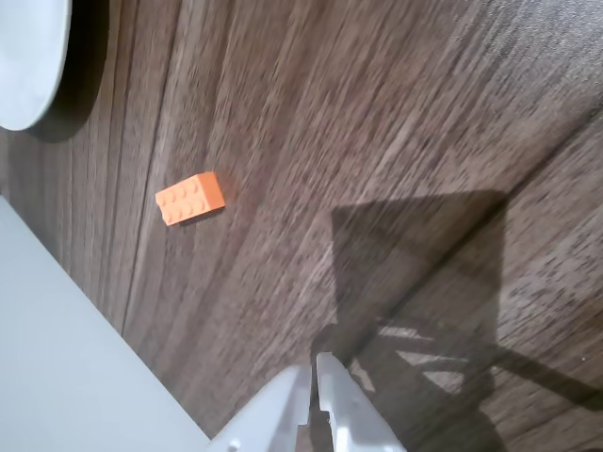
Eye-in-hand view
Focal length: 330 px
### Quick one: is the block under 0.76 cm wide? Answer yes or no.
No.

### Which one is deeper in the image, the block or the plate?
The plate.

